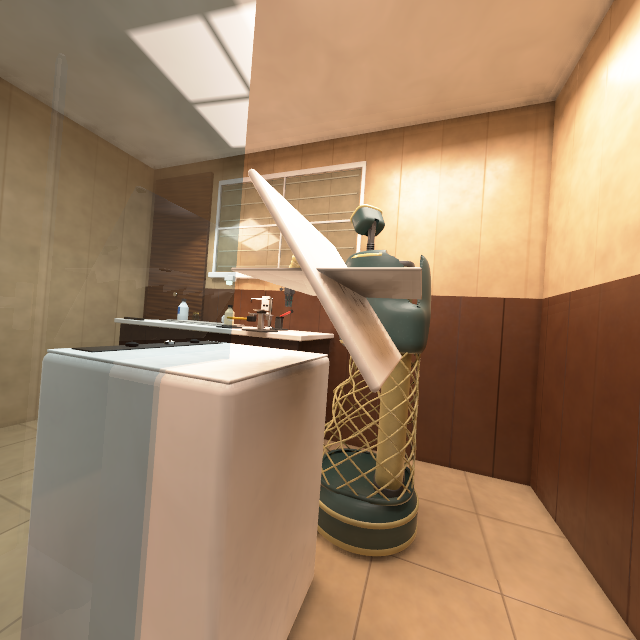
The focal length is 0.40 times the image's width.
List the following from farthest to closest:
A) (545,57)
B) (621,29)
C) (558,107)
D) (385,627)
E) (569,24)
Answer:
(558,107), (545,57), (569,24), (621,29), (385,627)

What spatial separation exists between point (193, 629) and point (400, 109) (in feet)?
9.190

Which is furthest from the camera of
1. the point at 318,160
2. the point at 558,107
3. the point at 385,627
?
the point at 318,160

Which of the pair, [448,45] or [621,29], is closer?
[621,29]

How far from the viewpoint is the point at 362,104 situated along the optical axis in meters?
2.052

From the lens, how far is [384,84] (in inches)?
73.59

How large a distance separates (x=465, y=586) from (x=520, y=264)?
1.872m

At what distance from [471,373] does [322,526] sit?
143.9 cm

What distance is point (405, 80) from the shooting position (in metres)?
1.828

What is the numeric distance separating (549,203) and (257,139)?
240.5cm

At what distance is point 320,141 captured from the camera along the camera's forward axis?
2499 millimetres

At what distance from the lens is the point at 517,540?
1368mm

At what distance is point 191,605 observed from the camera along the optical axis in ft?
1.747

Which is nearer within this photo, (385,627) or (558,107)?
(385,627)

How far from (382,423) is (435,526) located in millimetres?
654

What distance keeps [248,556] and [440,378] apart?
71.91 inches

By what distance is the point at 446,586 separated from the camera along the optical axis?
3.588 ft

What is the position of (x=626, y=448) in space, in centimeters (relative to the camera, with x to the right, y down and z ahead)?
(117.0, 49.0, 105.2)

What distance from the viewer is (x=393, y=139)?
2273 mm

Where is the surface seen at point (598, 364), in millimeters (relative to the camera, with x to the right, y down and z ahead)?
(1263, 202, 1250)

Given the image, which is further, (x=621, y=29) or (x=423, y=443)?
(x=423, y=443)

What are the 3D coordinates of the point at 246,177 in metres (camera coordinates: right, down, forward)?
(-0.731, -1.418, 2.742)

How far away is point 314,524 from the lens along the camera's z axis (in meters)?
1.036
